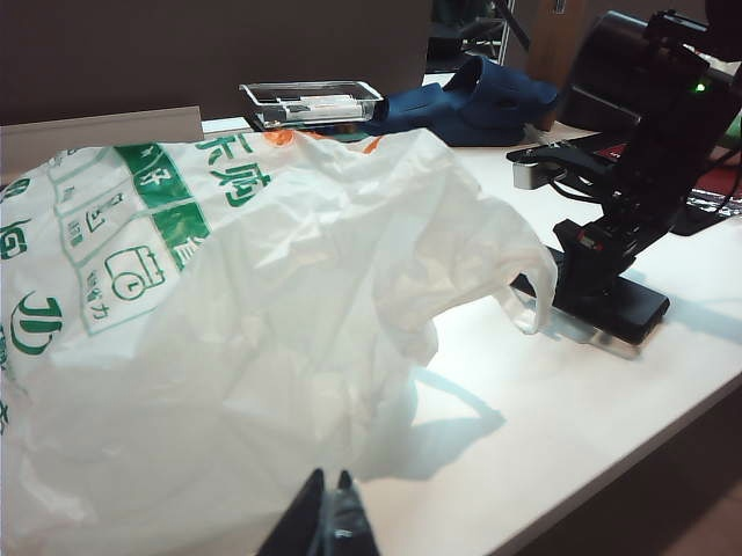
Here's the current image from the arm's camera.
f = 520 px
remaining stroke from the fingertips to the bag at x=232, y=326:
11.9 centimetres
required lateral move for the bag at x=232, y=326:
left
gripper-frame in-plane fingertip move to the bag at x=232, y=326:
5.4 centimetres to the left; 4.5 centimetres down
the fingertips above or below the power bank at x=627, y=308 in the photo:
below
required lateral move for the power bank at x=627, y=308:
right
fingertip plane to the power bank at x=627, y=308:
31.5 centimetres
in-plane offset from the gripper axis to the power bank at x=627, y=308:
21.4 centimetres to the right; 15.8 centimetres down
